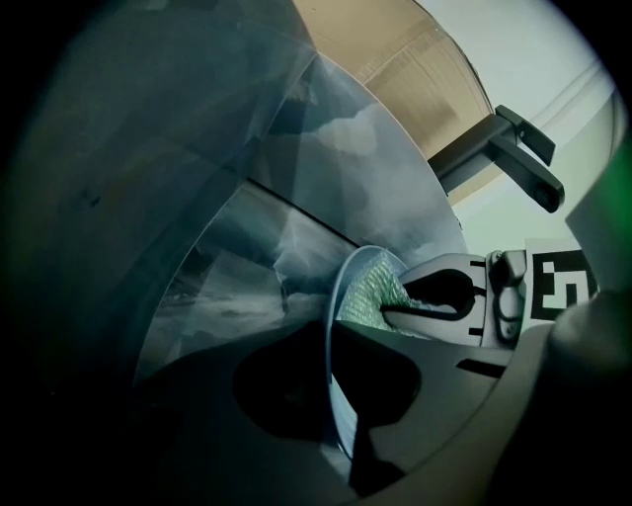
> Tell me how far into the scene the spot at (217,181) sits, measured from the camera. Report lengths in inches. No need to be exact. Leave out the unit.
3
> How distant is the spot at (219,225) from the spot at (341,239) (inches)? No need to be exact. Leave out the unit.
6
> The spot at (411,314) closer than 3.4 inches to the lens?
no
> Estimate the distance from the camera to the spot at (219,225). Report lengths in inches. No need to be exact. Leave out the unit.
4
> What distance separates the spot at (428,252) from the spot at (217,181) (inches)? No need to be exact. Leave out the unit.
11
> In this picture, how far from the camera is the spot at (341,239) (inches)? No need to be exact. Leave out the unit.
8
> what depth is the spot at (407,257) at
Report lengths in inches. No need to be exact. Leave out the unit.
9
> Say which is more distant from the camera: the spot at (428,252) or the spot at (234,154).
spot at (428,252)
